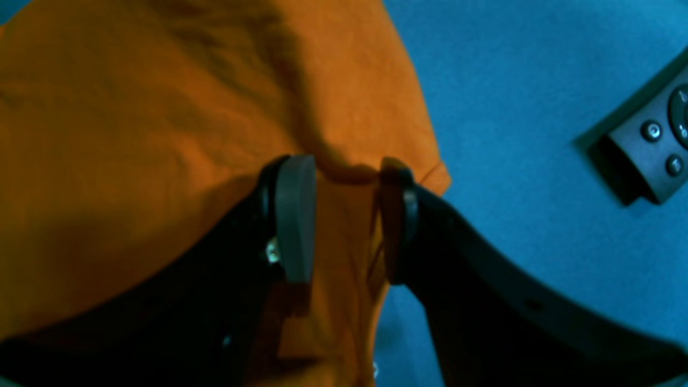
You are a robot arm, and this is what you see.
What's the range from the camera to the spot at (230,135)? (Unit: inches) Answer: Around 5.1 inches.
what depth is the spot at (573,221) at
(Unit: inches) Answer: Around 5.4 inches.
Please tell me the depth of the spot at (6,264) as seen from the camera. (Unit: inches) Answer: Around 5.0 inches.
The spot at (205,172) — depth? (Unit: inches) Answer: Around 5.1 inches.
How far into the scene is the spot at (311,134), counting from the camera? (Unit: inches) Answer: Around 4.7 inches.
What depth would a depth sensor at the camera report for the spot at (26,18)? (Unit: inches) Answer: Around 5.6 inches.
